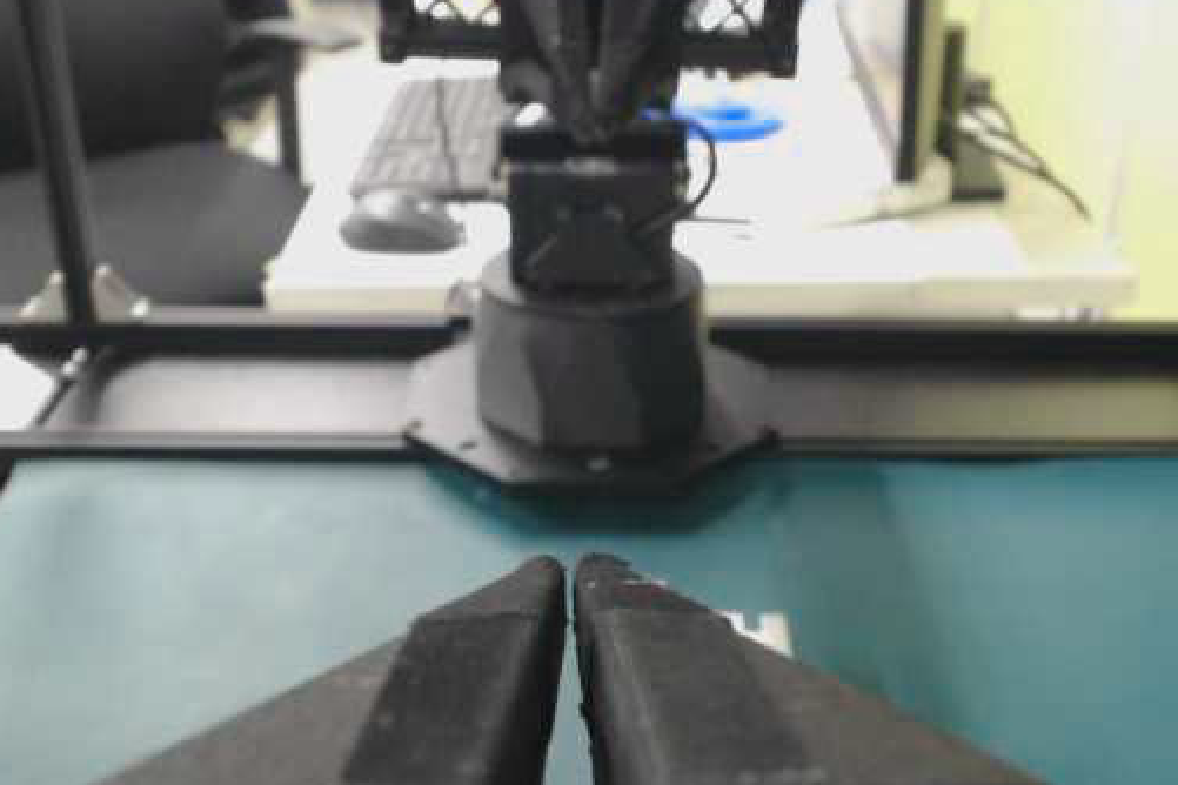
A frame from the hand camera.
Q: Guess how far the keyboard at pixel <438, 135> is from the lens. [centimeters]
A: Maybe 125.4 cm.
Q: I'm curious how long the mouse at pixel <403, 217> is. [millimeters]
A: 75 mm or so.
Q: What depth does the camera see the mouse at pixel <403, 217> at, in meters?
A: Depth: 1.038 m.
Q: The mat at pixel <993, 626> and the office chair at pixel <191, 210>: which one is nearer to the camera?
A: The mat is in front.
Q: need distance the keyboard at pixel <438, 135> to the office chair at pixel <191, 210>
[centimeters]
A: Estimated: 59.3 cm.
